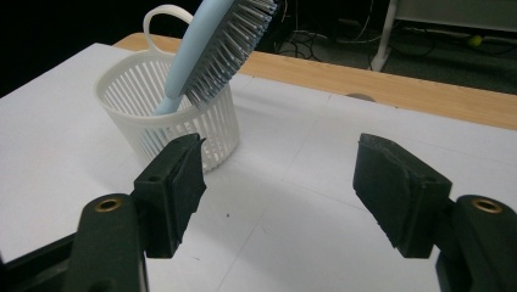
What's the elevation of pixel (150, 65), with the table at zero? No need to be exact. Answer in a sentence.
Relative to the table, the height of pixel (150, 65) is 0.08 metres.
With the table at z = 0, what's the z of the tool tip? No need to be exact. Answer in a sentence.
The fingertips are 0.13 metres off the table.
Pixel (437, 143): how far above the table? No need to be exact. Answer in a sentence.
Relative to the table, the height of pixel (437, 143) is 0.00 metres.
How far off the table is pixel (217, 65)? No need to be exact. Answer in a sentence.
Pixel (217, 65) is 0.13 metres above the table.
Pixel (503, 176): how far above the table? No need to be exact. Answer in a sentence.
Relative to the table, the height of pixel (503, 176) is 0.00 metres.
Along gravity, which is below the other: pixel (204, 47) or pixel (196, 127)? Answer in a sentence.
Of pixel (204, 47) and pixel (196, 127), pixel (196, 127) is lower.
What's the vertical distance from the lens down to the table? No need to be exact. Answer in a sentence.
The camera is 0.22 metres above the table.
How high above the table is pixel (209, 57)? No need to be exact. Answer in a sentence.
Relative to the table, the height of pixel (209, 57) is 0.13 metres.
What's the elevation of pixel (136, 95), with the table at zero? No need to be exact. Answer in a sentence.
Measured up from the table, pixel (136, 95) is at 0.05 metres.
